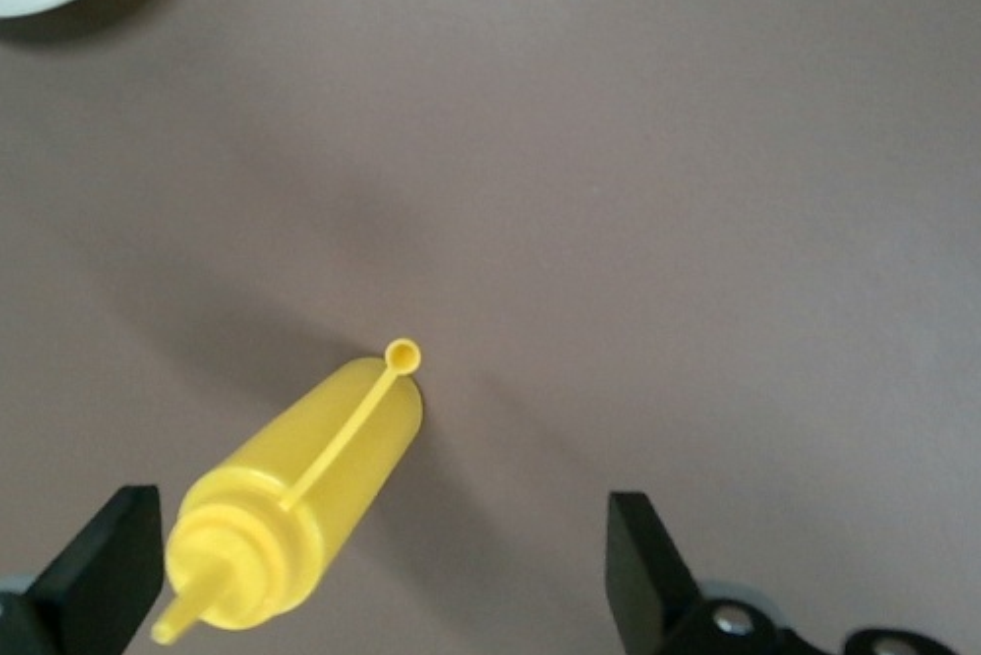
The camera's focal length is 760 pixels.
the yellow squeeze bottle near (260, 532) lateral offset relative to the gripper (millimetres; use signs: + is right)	-40
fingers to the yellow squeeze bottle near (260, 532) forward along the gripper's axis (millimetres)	49
